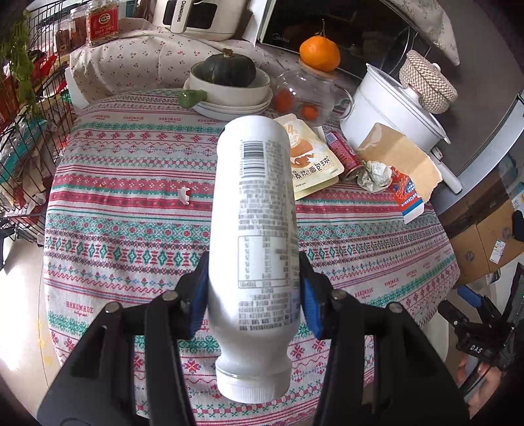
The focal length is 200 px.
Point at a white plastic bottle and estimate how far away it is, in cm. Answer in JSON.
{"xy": [253, 244], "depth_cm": 8.5}
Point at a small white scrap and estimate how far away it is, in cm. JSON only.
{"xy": [182, 193], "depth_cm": 24.2}
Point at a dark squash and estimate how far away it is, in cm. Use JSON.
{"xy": [226, 68], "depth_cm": 27.8}
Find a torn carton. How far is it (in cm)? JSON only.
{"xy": [415, 175], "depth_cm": 30.0}
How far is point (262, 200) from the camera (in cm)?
9.4
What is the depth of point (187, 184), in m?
0.250
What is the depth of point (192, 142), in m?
0.292
